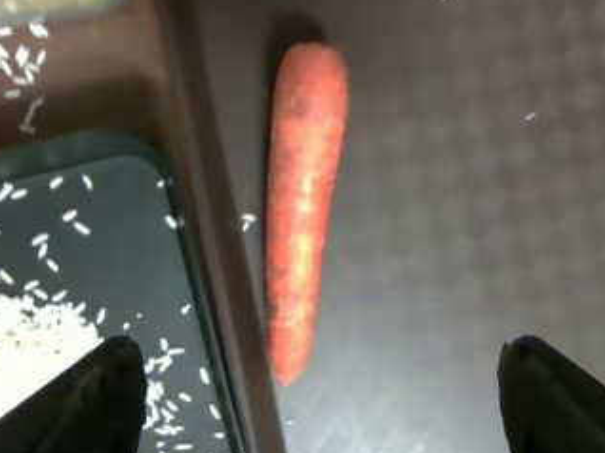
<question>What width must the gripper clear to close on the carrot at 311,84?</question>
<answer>Approx. 2.4 centimeters.</answer>
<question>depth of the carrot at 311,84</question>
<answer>Approx. 23.2 centimeters.</answer>
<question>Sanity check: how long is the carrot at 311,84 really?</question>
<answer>Approx. 13.5 centimeters.</answer>
